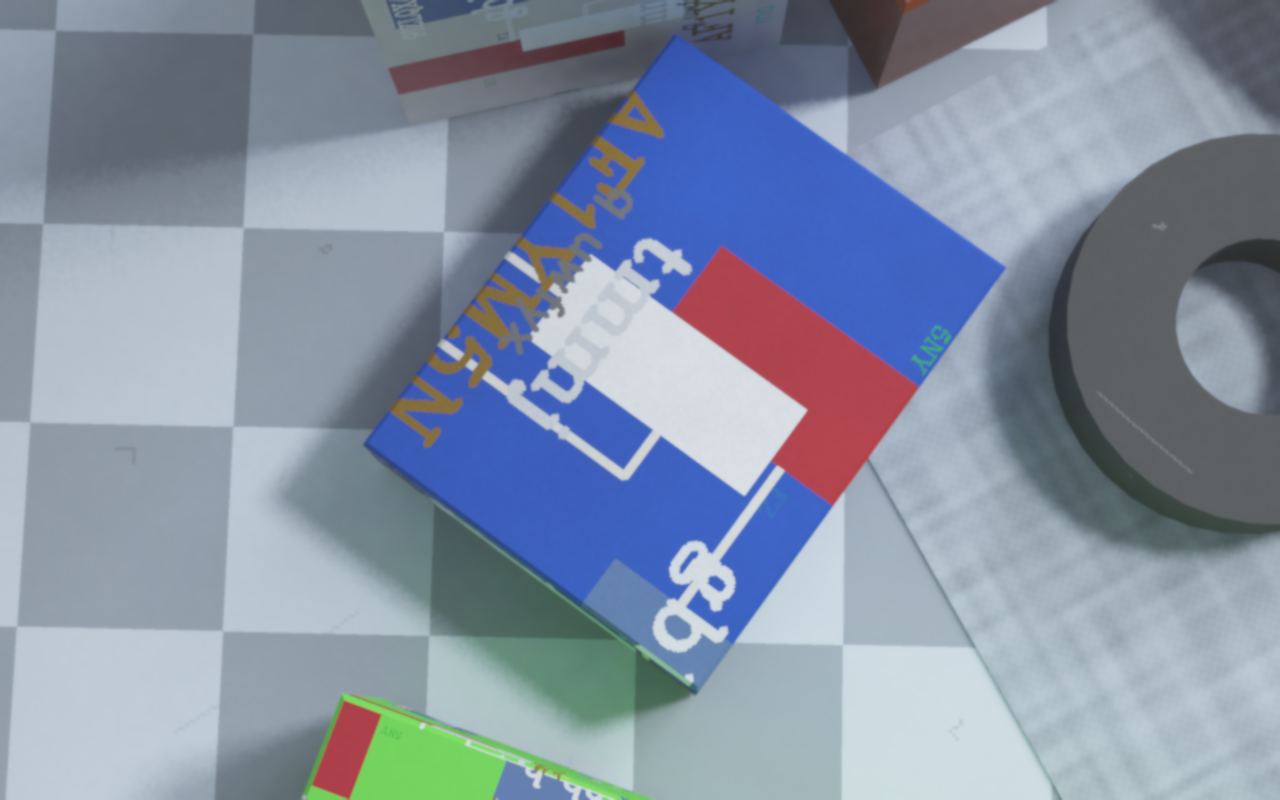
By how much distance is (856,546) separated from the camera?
40.5 cm

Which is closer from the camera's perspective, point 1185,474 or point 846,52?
point 1185,474

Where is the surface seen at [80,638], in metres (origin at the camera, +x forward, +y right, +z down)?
(0.403, -0.103, 0.044)

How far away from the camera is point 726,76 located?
1.272 ft

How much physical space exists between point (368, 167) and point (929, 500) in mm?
123

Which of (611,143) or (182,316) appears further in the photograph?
(182,316)

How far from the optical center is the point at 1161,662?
1.315ft

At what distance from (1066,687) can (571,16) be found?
150 mm

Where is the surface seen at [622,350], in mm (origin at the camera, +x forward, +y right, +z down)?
(380, -3, -9)

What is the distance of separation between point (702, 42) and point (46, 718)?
173 millimetres

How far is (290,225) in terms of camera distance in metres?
0.415

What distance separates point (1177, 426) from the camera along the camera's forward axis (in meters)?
0.388

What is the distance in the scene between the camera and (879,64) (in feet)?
1.331

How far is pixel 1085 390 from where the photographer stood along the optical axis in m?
0.389

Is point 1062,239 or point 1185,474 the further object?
point 1062,239

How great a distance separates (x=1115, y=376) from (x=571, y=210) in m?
0.101

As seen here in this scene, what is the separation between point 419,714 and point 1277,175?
0.594 ft

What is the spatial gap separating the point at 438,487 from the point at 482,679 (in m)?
0.044

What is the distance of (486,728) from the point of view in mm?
400

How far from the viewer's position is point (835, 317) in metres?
0.381

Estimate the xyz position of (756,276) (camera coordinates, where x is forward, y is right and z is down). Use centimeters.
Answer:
(38.2, 2.0, -2.2)
